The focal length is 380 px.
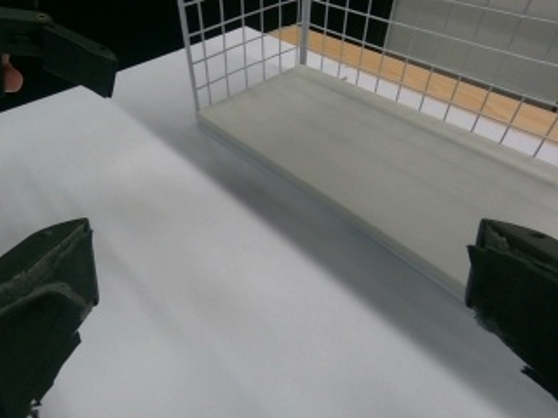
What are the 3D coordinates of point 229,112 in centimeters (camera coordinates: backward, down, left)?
(-37.4, -9.6, 5.0)

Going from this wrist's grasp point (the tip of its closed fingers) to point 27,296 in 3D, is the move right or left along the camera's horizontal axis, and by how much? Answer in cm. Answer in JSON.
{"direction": "left", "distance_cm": 4.2}

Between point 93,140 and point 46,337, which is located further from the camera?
point 93,140

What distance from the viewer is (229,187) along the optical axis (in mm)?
319

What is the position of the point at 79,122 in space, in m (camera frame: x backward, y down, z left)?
(-0.387, -0.093, 0.214)

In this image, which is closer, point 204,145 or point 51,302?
point 51,302

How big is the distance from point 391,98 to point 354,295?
0.841 ft

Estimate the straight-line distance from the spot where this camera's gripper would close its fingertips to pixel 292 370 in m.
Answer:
0.129

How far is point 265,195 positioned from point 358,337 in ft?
0.438

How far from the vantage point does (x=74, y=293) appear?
2.94 inches

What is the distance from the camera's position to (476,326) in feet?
0.756

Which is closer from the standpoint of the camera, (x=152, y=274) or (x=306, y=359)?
(x=306, y=359)

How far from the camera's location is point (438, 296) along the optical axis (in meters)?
0.245

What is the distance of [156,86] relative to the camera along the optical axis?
442 millimetres

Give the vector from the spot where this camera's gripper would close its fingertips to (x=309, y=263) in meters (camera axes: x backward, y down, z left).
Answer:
(-0.150, 0.029, -0.021)

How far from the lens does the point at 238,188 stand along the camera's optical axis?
317mm

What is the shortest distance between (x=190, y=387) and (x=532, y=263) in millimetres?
182

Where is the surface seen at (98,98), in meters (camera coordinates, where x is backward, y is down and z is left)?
(-0.423, -0.129, 0.210)

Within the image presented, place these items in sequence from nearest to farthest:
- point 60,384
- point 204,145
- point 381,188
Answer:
point 60,384 < point 381,188 < point 204,145

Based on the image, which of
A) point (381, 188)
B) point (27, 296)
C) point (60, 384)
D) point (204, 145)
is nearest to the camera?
point (27, 296)

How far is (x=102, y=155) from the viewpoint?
13.71 inches

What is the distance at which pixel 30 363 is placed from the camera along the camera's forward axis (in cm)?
6.0

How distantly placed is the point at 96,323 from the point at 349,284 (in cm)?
16.4

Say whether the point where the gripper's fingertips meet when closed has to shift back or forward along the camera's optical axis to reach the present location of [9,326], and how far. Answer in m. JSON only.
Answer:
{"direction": "back", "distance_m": 0.057}

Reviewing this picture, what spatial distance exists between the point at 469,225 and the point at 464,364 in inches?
3.72

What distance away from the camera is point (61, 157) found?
0.346m

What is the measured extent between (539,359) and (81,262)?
9.4cm
